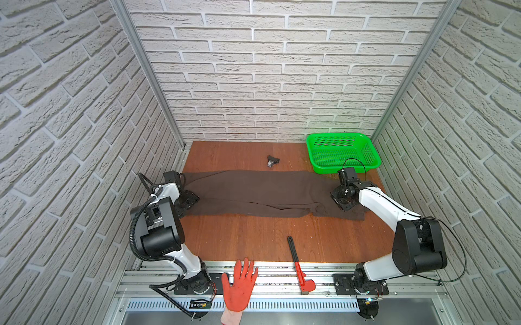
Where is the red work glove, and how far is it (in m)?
(240, 292), 0.718 m
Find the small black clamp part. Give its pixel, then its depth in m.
(271, 160), 1.138 m
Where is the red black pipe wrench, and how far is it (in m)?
(306, 286), 0.743 m
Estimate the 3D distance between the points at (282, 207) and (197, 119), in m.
0.698
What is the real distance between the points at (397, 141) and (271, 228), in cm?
79.6
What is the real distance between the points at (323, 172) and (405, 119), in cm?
47.5
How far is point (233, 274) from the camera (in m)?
0.779
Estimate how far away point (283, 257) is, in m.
0.826
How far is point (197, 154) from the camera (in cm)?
118.8
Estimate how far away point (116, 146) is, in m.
0.716
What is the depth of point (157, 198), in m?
0.528
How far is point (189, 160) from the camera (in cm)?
116.6
